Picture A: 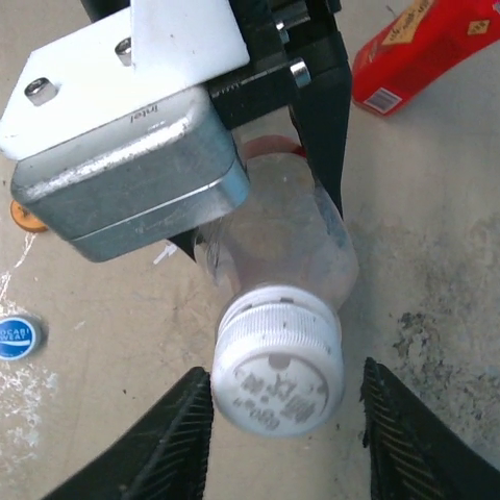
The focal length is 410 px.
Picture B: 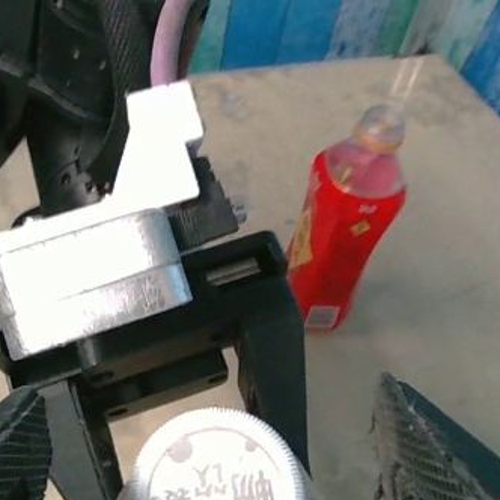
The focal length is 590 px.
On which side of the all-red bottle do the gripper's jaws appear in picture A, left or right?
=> left
